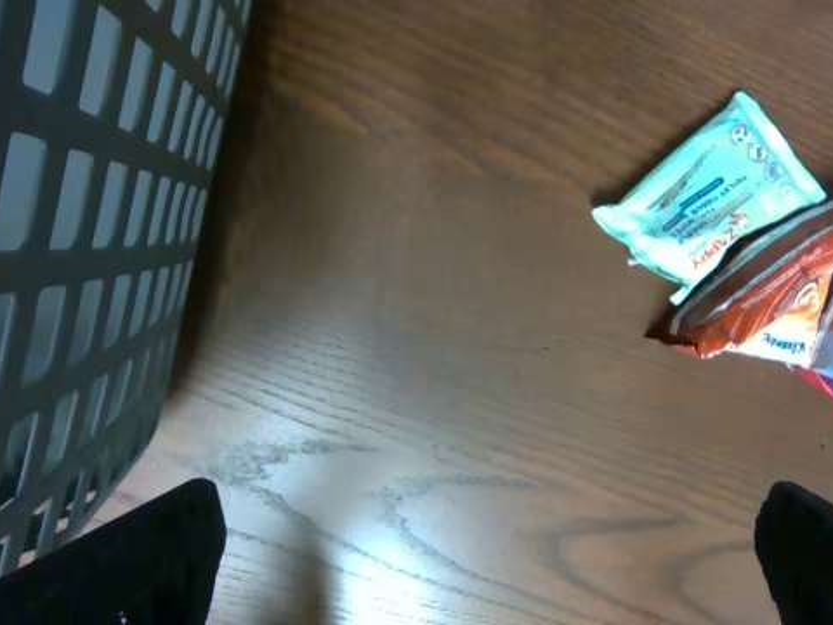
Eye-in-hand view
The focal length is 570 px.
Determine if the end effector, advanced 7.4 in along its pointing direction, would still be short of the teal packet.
Yep
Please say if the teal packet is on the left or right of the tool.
Right
